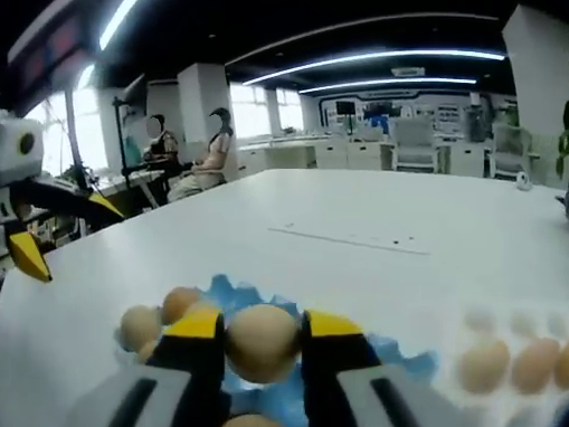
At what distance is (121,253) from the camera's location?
0.376m

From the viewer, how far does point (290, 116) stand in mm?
5797

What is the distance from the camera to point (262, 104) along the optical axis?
5538 mm

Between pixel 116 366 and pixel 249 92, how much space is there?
19.789 ft

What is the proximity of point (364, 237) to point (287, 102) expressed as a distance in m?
6.099

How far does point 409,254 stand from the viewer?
0.295m

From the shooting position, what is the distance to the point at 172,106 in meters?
4.188

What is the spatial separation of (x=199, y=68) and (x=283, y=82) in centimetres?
260.4

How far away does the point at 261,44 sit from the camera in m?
3.295

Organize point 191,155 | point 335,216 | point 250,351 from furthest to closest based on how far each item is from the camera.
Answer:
point 191,155 > point 335,216 > point 250,351

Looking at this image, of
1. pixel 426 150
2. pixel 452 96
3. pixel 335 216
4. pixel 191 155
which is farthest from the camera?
pixel 452 96

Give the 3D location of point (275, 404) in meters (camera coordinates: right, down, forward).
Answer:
(-0.002, 0.115, 0.107)

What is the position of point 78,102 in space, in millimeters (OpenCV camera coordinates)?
(-3619, -1972, 2600)

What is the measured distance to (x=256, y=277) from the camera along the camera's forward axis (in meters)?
0.291

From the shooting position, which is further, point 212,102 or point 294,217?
point 212,102

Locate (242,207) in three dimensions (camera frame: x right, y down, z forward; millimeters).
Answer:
(-107, -15, 588)

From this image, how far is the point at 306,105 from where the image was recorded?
5837 millimetres

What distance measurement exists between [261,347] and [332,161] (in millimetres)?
2559

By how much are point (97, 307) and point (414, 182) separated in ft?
2.625

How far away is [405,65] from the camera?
14.305 feet

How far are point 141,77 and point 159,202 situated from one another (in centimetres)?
121.3

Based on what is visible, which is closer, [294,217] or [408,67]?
[294,217]

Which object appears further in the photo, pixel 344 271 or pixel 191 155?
pixel 191 155
